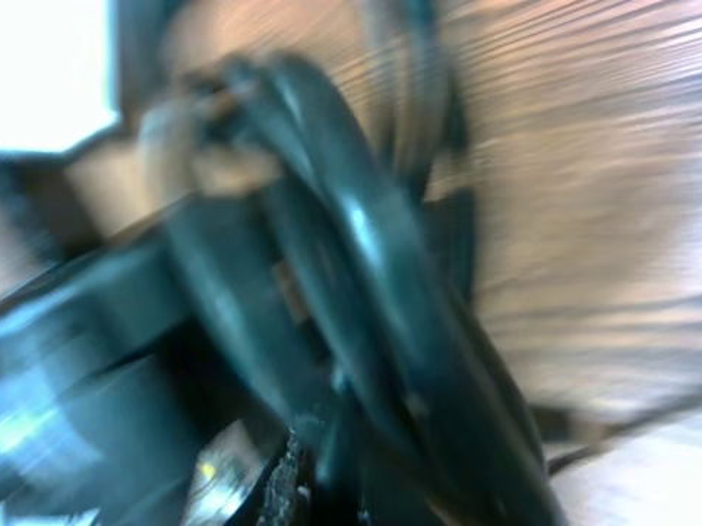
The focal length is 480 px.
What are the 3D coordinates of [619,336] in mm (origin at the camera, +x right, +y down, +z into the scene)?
(132, 36, 232)

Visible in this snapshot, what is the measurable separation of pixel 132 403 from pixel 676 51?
0.247 meters

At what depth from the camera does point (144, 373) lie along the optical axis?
92mm

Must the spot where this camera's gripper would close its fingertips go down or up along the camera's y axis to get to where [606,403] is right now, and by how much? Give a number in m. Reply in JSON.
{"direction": "down", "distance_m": 0.037}

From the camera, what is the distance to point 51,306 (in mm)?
82

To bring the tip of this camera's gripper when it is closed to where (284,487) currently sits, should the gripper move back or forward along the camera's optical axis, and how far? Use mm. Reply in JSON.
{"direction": "back", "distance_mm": 32}

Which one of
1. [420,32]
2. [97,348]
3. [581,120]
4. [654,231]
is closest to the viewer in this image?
[97,348]

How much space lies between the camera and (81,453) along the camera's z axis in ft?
0.289

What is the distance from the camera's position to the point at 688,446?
212 millimetres

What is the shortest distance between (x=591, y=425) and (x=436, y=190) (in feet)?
0.545

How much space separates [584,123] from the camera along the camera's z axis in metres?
0.238

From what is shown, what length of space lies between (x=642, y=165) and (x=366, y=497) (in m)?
0.218

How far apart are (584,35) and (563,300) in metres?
0.135

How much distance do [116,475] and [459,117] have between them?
0.272 meters

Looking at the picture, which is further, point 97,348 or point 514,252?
point 514,252

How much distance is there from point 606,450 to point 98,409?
24.4 centimetres

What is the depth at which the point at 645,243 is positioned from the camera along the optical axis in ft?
0.722

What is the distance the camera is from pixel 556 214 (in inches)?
9.98

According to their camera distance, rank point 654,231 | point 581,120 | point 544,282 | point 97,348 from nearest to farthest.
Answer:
point 97,348 < point 654,231 < point 581,120 < point 544,282

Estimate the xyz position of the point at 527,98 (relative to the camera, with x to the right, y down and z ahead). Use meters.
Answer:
(0.098, -0.091, 0.262)

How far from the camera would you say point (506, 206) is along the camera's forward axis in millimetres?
276

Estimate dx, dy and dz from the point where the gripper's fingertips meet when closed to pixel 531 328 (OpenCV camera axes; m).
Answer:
(0.103, 0.003, 0.174)

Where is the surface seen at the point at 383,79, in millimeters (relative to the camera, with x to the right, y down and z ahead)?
(24, -136, 350)

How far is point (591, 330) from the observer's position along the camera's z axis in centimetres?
24.3

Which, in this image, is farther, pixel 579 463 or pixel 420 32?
pixel 420 32

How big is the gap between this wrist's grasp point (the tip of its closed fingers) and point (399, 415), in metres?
0.011

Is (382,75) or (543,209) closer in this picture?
(543,209)
